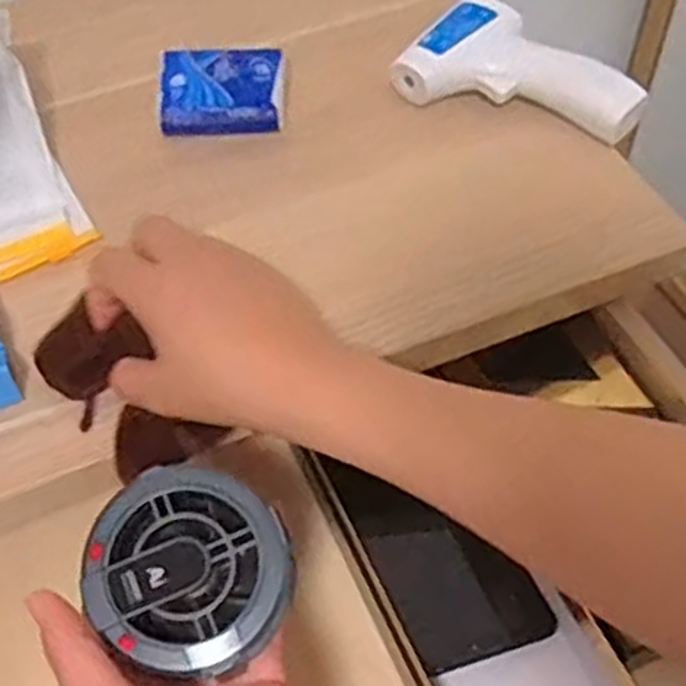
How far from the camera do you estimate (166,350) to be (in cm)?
39.7

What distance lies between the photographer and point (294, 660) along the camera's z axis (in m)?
0.480

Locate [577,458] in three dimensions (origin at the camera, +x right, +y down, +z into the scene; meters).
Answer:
(0.079, 0.039, 0.318)

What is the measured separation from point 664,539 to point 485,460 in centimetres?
6.3

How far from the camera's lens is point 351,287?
49.8 cm

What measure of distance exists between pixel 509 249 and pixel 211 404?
20.9 cm

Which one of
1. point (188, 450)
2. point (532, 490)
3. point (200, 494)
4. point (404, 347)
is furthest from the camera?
point (404, 347)

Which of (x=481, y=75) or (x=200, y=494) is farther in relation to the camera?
(x=481, y=75)

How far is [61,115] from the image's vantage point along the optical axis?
57.2cm

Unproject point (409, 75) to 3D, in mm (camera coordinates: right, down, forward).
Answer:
(40, -160, 565)

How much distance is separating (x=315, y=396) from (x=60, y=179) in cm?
25.6

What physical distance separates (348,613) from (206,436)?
14.4 centimetres

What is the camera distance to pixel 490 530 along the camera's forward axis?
0.344 m

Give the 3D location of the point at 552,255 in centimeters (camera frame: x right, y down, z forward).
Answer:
(11.3, -4.7, 51.2)

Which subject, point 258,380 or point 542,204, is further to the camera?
point 542,204

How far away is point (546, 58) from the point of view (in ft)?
1.831

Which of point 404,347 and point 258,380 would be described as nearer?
point 258,380

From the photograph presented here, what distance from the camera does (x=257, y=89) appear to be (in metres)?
0.552

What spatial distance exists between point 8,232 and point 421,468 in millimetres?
291

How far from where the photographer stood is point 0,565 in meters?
0.510

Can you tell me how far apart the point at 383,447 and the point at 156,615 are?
10.8 cm

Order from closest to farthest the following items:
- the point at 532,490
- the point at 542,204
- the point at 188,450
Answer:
the point at 532,490 → the point at 188,450 → the point at 542,204

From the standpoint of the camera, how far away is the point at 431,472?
34.5 centimetres
